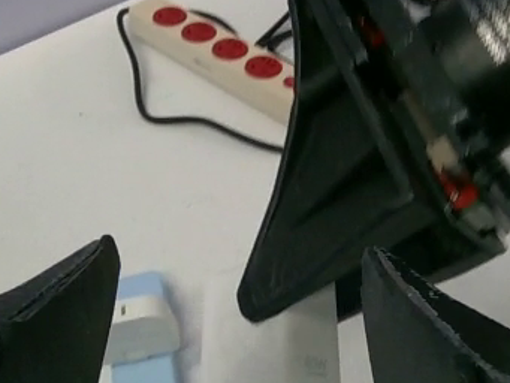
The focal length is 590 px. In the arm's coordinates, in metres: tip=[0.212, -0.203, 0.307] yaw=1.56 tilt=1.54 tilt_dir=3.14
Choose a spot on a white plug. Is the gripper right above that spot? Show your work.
White plug: at (269, 371)
Spot straight below the gripper: (256, 362)
Gap right in the picture ≈ 0.005 m
Gap up in the picture ≈ -0.004 m
Picture right, in the arm's axes = (cos(yaw), sin(yaw)) = (cos(1.56), sin(1.56)) = (0.011, 1.000)
Picture up, in the arm's axes = (-sin(yaw), cos(yaw)) = (-1.000, 0.011)
Move = gap right × picture right + gap up × picture up = 0.005 × (0.011, 1.000) + (-0.004) × (-1.000, 0.011) = (0.004, 0.005) m
New position = tip + move = (0.212, -0.203) + (0.004, 0.005) = (0.216, -0.198) m
Distance to move = √(0.004² + 0.005²) = 0.006 m
Lined up (within 0.02 m)? 0.006 < 0.02, so yes
